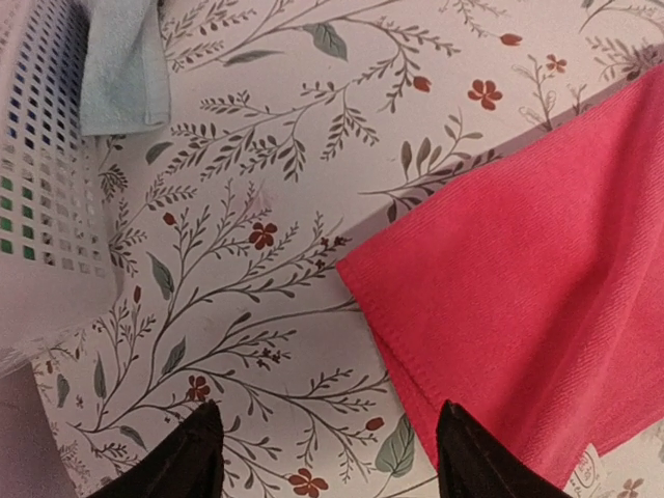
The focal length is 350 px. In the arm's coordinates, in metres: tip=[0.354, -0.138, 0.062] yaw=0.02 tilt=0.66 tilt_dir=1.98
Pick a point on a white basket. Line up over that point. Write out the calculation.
White basket: pixel (56, 272)
Going straight down, the gripper lands at: (366, 381)
Offset right in the picture ≈ -0.137 m
Offset up in the picture ≈ 0.046 m
Picture right, in the arm's axes = (cos(yaw), sin(yaw)) = (cos(0.02), sin(0.02)) = (1.000, 0.020)
Picture up, in the arm's axes = (-sin(yaw), cos(yaw)) = (-0.020, 1.000)
Move = offset right × picture right + offset up × picture up = -0.137 × (1.000, 0.020) + 0.046 × (-0.020, 1.000) = (-0.138, 0.043) m
Goal = tip + move = (0.354, -0.138) + (-0.138, 0.043) = (0.216, -0.095) m
Distance to move = √((-0.138)² + 0.043²) = 0.145 m
Lined up already (within 0.02 m)? 0.145 ≥ 0.02, so no
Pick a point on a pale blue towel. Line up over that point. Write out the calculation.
Pale blue towel: pixel (126, 93)
Going straight down, the gripper lands at: (366, 381)
Offset right in the picture ≈ -0.146 m
Offset up in the picture ≈ 0.163 m
Picture right, in the arm's axes = (cos(yaw), sin(yaw)) = (cos(0.02), sin(0.02)) = (1.000, 0.020)
Picture up, in the arm's axes = (-sin(yaw), cos(yaw)) = (-0.020, 1.000)
Move = offset right × picture right + offset up × picture up = -0.146 × (1.000, 0.020) + 0.163 × (-0.020, 1.000) = (-0.149, 0.160) m
Goal = tip + move = (0.354, -0.138) + (-0.149, 0.160) = (0.205, 0.022) m
Distance to move = √((-0.149)² + 0.160²) = 0.219 m
Lined up already (within 0.02 m)? 0.219 ≥ 0.02, so no
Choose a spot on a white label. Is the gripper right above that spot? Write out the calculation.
White label: pixel (586, 477)
Going straight down, the gripper lands at: (366, 381)
Offset right in the picture ≈ 0.107 m
Offset up in the picture ≈ -0.054 m
Picture right, in the arm's axes = (cos(yaw), sin(yaw)) = (cos(0.02), sin(0.02)) = (1.000, 0.020)
Picture up, in the arm's axes = (-sin(yaw), cos(yaw)) = (-0.020, 1.000)
Move = offset right × picture right + offset up × picture up = 0.107 × (1.000, 0.020) + (-0.054) × (-0.020, 1.000) = (0.108, -0.052) m
Goal = tip + move = (0.354, -0.138) + (0.108, -0.052) = (0.462, -0.190) m
Distance to move = √(0.108² + (-0.052)²) = 0.120 m
Lined up (within 0.02 m)? 0.120 ≥ 0.02, so no
